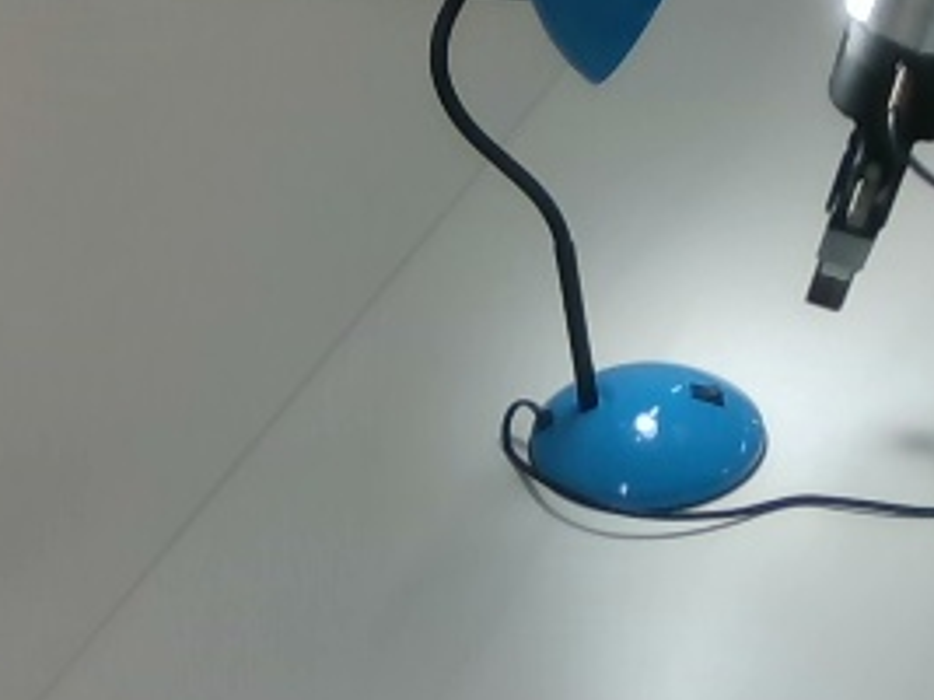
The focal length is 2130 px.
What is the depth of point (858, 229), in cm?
110.7
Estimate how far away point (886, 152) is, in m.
1.103
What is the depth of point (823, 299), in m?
1.193
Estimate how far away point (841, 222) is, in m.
1.109
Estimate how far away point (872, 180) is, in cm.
111.2
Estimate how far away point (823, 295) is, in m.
1.191
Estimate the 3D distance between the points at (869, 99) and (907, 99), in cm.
2.0
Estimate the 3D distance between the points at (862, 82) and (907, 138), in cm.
3.8
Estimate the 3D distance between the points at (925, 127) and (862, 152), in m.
0.035
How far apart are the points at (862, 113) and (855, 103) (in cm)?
0.6
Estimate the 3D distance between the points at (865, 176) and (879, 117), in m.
0.034
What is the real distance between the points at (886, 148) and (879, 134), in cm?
0.9
